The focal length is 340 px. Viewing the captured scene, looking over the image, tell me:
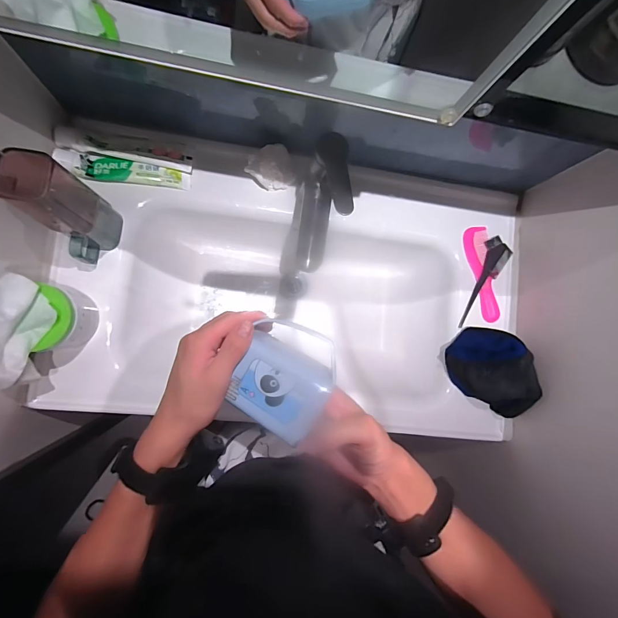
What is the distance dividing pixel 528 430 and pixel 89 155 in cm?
86.2

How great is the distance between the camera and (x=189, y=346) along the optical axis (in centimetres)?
31.8

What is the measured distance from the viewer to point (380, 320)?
0.73 m

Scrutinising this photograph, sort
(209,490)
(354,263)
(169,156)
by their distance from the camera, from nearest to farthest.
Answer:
(209,490) < (169,156) < (354,263)

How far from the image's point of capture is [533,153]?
555 millimetres

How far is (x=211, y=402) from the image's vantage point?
0.30 meters

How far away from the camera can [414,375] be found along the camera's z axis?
70.1 cm

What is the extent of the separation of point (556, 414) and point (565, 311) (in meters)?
0.17

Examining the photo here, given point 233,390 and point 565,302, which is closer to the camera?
point 233,390

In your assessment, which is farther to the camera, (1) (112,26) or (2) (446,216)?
(2) (446,216)

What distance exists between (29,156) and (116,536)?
16.56 inches

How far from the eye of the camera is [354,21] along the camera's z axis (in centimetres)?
57.2

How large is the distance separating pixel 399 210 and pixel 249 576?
62.2 centimetres

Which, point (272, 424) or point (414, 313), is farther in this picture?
point (414, 313)

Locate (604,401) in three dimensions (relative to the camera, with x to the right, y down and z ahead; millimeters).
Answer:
(426, 133, 502)

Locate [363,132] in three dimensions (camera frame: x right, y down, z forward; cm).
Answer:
(10.1, -32.6, 63.1)

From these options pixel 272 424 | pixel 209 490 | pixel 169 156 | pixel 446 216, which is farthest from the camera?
pixel 446 216

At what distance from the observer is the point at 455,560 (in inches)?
12.74

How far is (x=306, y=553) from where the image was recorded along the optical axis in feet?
1.26

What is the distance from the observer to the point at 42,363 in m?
0.51

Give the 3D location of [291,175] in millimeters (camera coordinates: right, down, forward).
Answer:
(-30, -229, 584)

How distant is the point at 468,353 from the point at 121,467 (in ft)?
1.76

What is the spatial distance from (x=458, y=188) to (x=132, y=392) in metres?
0.71
